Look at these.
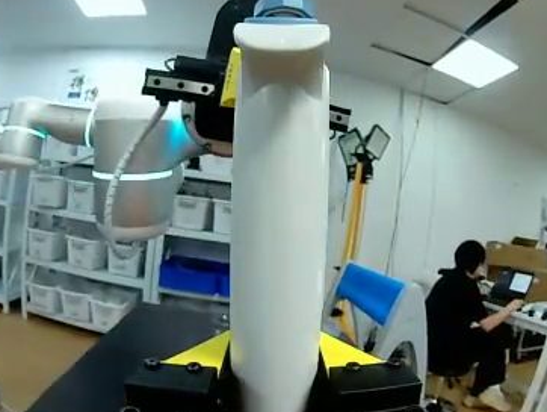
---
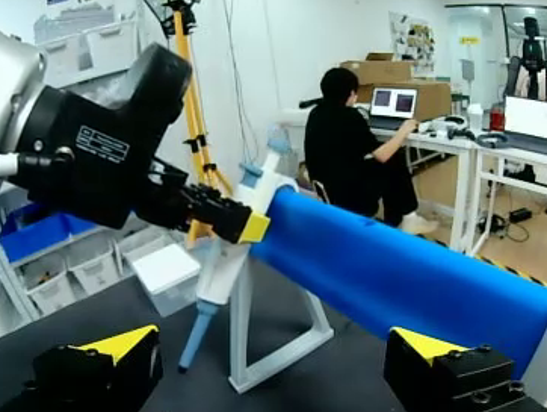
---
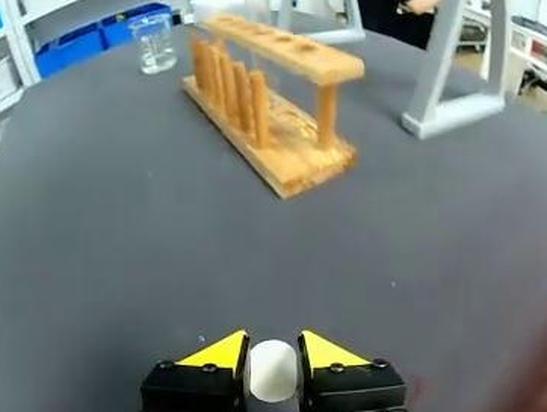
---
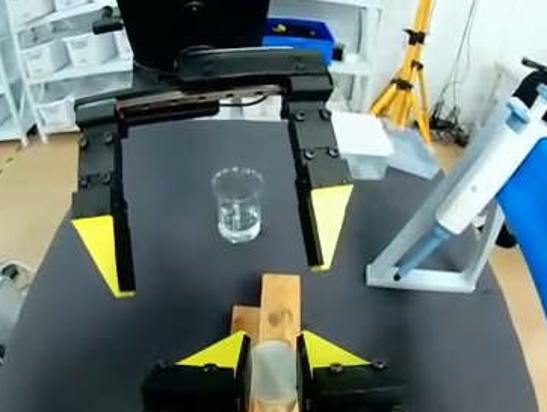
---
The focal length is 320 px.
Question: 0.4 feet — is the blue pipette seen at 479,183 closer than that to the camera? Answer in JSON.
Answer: {"value": false}

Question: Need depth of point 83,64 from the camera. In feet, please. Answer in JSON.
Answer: {"value_ft": 5}

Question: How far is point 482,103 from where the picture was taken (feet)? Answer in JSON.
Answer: {"value_ft": 7}

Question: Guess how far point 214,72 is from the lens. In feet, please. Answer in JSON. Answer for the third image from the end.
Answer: {"value_ft": 8}

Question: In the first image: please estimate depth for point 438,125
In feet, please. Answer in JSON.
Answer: {"value_ft": 10}

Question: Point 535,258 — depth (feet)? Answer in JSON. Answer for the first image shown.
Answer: {"value_ft": 9}

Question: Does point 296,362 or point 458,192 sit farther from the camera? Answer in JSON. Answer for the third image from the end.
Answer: {"value": "point 458,192"}

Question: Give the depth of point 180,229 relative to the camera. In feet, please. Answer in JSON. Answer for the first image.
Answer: {"value_ft": 7}

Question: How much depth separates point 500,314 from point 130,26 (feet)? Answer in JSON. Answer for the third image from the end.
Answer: {"value_ft": 4}

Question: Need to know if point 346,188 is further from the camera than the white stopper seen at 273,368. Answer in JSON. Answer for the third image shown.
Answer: {"value": true}

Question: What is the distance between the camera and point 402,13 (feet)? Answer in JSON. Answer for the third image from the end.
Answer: {"value_ft": 12}

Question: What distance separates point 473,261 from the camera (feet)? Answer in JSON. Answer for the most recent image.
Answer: {"value_ft": 1}

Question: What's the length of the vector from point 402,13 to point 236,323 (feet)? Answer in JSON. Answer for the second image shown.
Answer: {"value_ft": 15}

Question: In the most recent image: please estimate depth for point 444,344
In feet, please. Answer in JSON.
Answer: {"value_ft": 1}

